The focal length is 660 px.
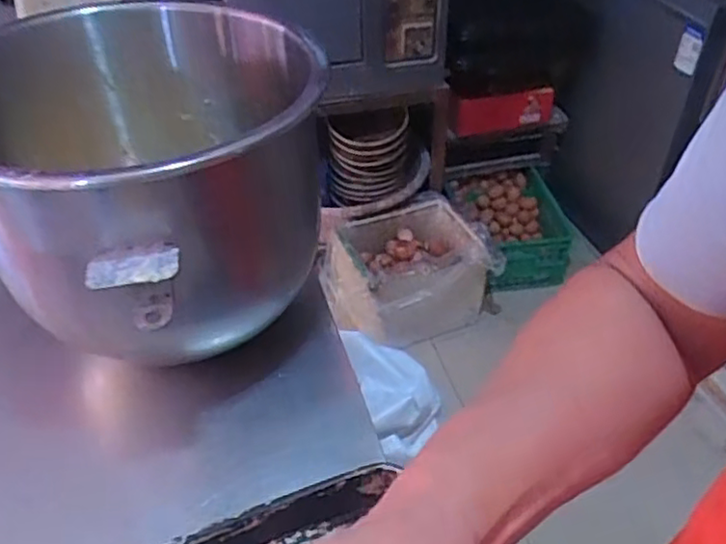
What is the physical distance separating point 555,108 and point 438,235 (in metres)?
0.683

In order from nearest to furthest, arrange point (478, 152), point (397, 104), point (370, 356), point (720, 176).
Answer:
point (720, 176) → point (370, 356) → point (397, 104) → point (478, 152)

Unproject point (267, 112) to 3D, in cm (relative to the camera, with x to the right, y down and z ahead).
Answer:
(-11.1, -18.7, 77.6)

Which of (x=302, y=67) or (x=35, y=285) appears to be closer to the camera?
(x=35, y=285)

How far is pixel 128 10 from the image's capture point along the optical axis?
0.721 m

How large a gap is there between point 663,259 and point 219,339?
0.431 m

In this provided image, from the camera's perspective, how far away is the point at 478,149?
210.1cm

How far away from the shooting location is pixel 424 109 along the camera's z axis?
1826mm

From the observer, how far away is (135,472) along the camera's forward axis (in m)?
0.665

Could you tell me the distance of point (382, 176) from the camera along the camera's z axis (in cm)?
189.1

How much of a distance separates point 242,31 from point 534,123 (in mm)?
1573

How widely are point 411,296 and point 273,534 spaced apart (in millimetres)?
1119

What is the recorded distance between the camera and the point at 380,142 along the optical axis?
1820mm

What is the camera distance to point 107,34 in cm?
70.7

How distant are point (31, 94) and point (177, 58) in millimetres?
155

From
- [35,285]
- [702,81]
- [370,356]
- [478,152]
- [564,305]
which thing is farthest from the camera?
[478,152]

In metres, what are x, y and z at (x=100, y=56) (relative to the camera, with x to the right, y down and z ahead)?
(-0.271, -0.225, 0.702)

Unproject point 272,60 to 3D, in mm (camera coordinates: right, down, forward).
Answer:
(-96, -226, 707)

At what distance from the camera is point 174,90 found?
30.44 inches

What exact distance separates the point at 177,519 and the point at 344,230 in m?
1.237

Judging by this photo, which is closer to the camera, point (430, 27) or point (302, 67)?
point (302, 67)

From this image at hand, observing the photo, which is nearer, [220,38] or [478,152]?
[220,38]

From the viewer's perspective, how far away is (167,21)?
719 mm
